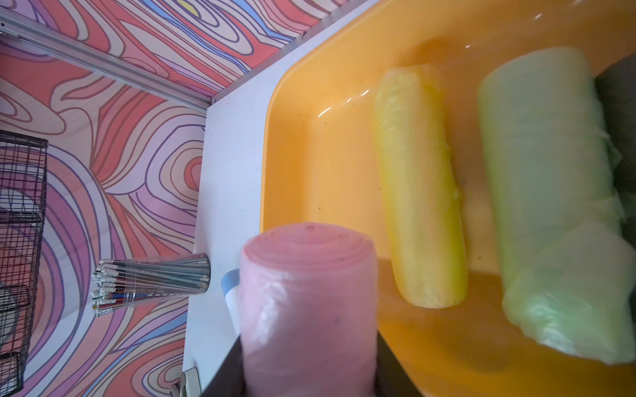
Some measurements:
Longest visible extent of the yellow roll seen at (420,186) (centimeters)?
16.6 centimetres
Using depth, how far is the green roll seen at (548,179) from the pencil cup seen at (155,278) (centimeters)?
54.2 centimetres
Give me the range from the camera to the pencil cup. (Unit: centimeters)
42.8 centimetres
